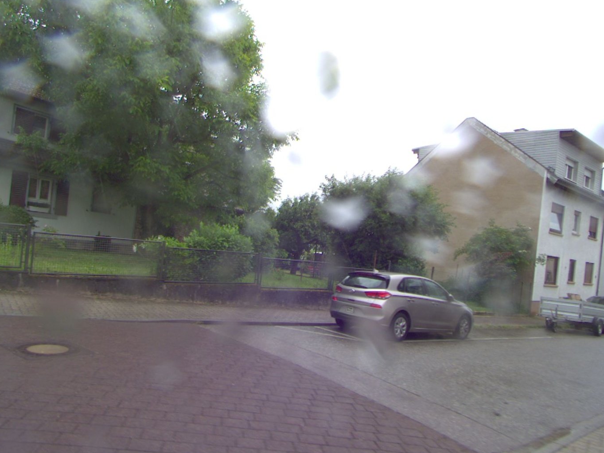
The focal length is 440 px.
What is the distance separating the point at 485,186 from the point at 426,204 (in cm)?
856

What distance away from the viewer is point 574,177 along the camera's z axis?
25.5m

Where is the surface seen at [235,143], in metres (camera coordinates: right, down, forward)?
(-2.58, -3.09, 17.12)

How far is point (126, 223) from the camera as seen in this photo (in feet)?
69.9

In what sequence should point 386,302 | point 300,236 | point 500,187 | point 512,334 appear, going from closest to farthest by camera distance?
point 386,302 < point 512,334 < point 500,187 < point 300,236

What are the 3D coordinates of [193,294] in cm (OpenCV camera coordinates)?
(-259, 158, 1041)

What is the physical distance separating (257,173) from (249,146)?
2.18m

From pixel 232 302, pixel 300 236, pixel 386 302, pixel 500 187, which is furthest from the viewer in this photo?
pixel 300 236

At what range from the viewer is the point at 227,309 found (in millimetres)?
10114

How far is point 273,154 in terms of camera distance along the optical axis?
19065 mm

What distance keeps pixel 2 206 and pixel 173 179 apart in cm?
726

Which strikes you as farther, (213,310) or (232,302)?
(232,302)

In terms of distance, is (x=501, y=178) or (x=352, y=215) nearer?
(x=352, y=215)

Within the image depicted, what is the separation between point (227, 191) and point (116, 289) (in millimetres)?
12680

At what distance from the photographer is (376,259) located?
15.6 metres

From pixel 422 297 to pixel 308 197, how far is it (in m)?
24.5

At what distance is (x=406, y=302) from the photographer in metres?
9.49

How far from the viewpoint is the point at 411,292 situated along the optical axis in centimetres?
973

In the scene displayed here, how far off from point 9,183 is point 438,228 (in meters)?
17.6

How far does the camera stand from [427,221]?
18.0 m

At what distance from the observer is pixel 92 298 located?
8.66 metres

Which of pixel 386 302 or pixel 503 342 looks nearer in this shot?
pixel 386 302

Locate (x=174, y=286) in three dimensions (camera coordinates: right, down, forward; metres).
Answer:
(-2.96, 1.35, 10.09)
